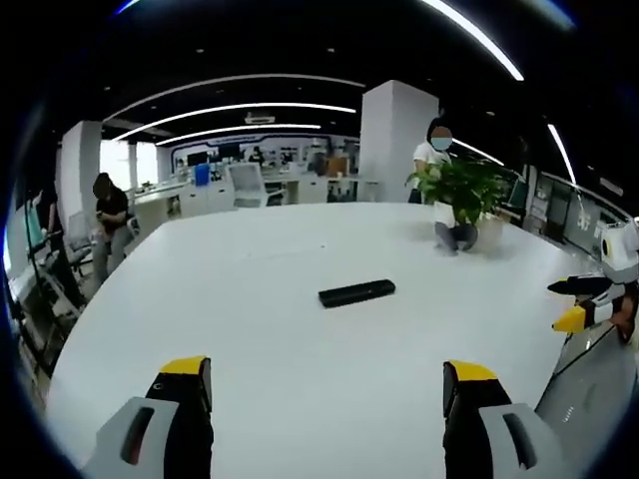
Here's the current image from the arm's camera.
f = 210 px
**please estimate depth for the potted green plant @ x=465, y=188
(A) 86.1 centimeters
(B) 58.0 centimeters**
B

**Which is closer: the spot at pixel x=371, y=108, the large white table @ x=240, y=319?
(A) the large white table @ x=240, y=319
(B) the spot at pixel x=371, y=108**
A

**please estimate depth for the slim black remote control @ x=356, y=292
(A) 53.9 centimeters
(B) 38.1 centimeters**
B

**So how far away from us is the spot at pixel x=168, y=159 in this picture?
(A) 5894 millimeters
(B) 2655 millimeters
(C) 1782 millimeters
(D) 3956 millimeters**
D

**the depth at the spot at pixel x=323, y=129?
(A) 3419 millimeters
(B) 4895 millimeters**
B

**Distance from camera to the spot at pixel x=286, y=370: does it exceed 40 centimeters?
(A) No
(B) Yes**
A

